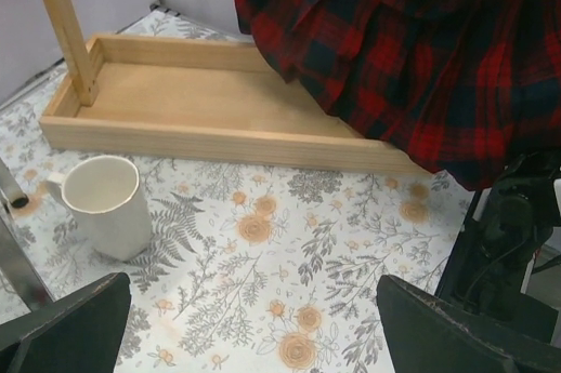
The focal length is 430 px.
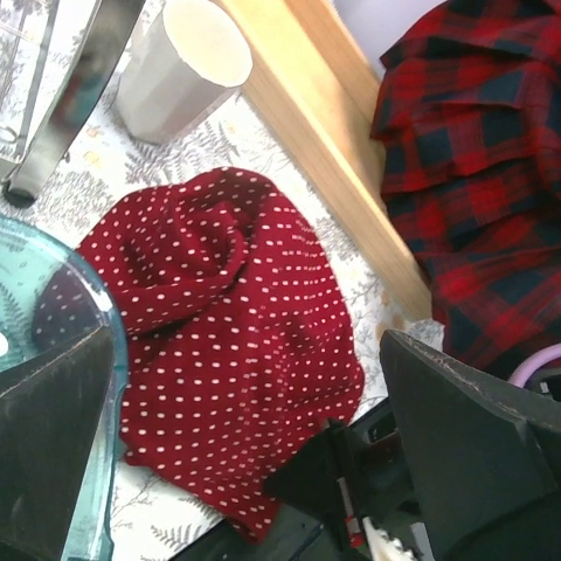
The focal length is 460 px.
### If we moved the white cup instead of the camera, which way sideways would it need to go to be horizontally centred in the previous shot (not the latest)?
Right

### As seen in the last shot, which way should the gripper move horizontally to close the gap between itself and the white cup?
Left

